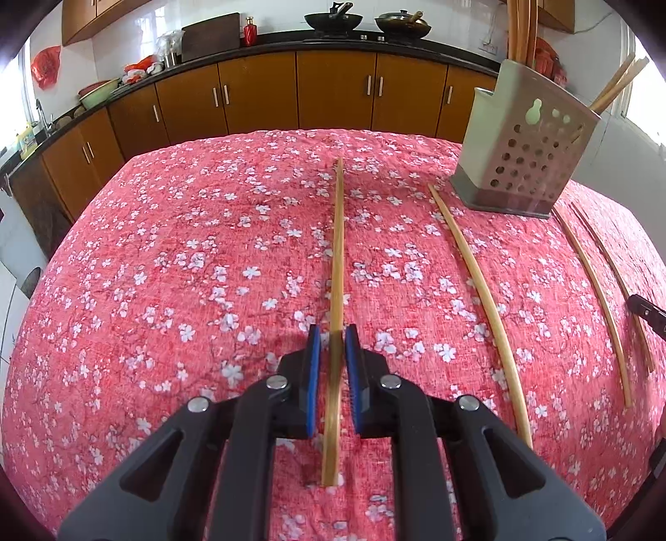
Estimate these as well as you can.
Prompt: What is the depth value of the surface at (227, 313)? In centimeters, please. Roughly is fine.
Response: 14 centimeters.

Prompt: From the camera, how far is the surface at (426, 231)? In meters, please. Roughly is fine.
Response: 0.18 meters.

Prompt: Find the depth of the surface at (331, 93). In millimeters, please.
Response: 1036 millimeters.

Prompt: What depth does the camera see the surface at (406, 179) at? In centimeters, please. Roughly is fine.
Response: 23 centimeters.

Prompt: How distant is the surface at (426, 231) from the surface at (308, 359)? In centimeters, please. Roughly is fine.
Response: 14 centimeters.

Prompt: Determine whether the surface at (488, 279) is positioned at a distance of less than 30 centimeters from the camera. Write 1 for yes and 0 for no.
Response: 1

